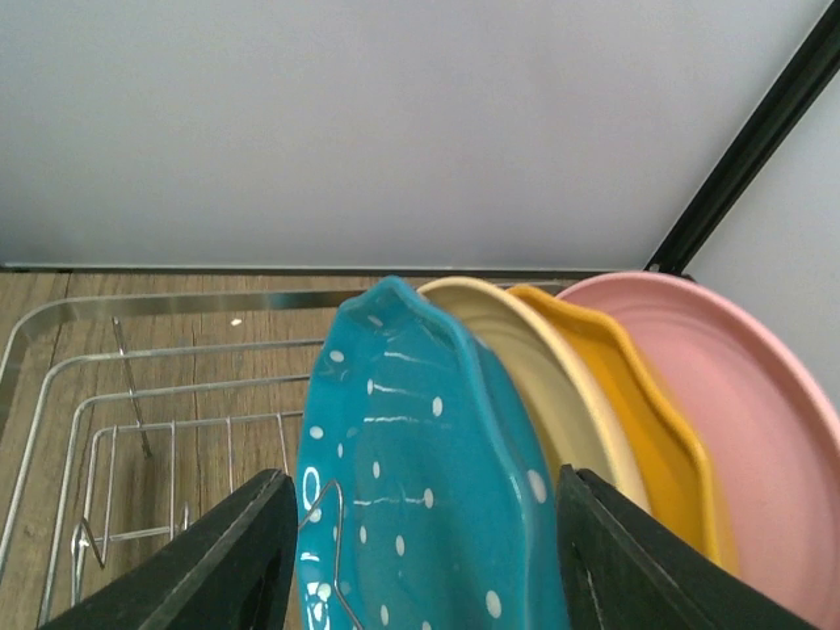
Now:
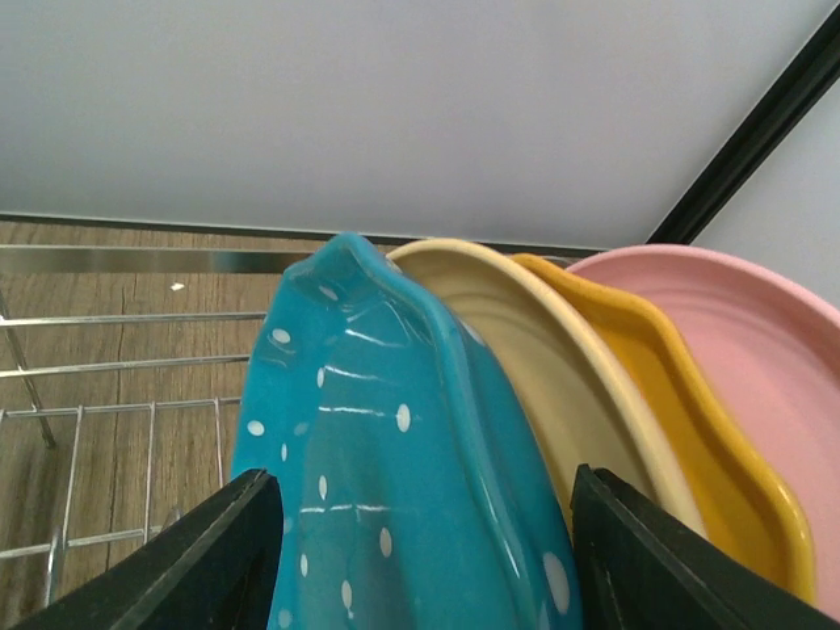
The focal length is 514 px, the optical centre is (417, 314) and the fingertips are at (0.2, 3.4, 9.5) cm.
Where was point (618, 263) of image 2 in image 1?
[599, 287]
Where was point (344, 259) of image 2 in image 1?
[389, 295]
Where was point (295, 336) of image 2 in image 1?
[348, 356]
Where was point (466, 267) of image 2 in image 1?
[476, 297]
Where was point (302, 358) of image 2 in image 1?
[353, 374]
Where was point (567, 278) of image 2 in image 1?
[555, 303]
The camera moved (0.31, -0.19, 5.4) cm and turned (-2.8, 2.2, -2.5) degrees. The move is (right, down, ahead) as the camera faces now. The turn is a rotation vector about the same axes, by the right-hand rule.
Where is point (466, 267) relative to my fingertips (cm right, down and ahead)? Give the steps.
Same point in image 1: (476, 297)
Lens distortion: small
Without the rotation = (476, 297) rotated by (2.8, -2.2, 2.5) degrees = (457, 274)
Disparity in x = 457 − 466 = -9 px, too small to triangulate
Depth ≈ 14.2 cm
Right of the camera = (x − centre x) × depth ÷ focal length = (466 − 417) × 14.2 ÷ 514 = 1.4 cm
Down from the camera = (y − centre y) × depth ÷ focal length = (267 − 314) × 14.2 ÷ 514 = -1.3 cm
From the fingertips = (right, down, depth) − fingertips = (1.4, -1.3, 14.2) − (0.2, 3.4, 9.5) = (1.2, -4.7, 4.7) cm
If I closed now, would that point be between the fingertips? no
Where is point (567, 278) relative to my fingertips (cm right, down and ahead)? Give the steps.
Same point in image 1: (555, 303)
Lens distortion: small
Without the rotation = (555, 303) rotated by (2.8, -2.2, 2.5) degrees = (535, 284)
Disparity in x = 535 − 567 = -32 px
Pixels from centre = 535 − 417 = 118 px
Depth = (focal length × move right − pixels from centre × move ahead) ÷ disparity = (514 × 0.31 − 118 × 5.4) ÷ (-32) = (159.34 − 637.2) ÷ (-32) = -477.86 ÷ (-32) = 14.9 cm
Right of the camera = (x − centre x) × depth ÷ focal length = (567 − 417) × 14.9 ÷ 514 = 4.3 cm
Down from the camera = (y − centre y) × depth ÷ focal length = (278 − 314) × 14.9 ÷ 514 = -1.0 cm
From the fingertips = (right, down, depth) − fingertips = (4.3, -1.0, 14.9) − (0.2, 3.4, 9.5) = (4.1, -4.4, 5.4) cm
If I closed now, would that point be between the fingertips? no
